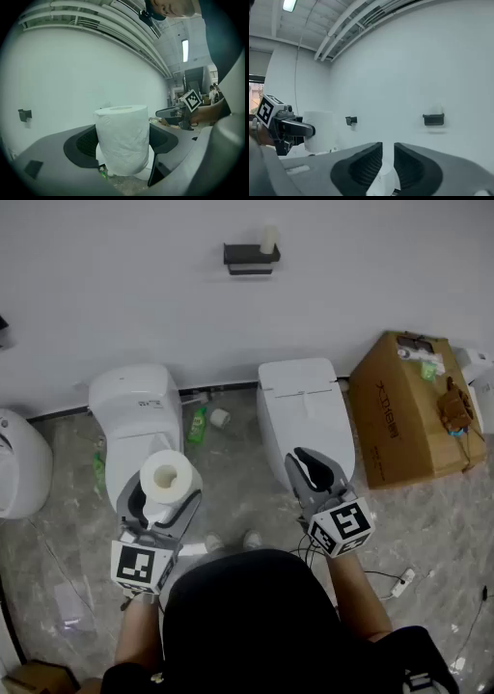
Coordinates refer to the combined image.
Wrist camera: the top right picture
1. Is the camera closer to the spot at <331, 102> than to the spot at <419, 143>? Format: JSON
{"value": false}
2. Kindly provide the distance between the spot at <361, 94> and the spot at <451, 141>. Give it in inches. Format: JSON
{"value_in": 48.4}
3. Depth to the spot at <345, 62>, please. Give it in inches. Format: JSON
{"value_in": 66.9}
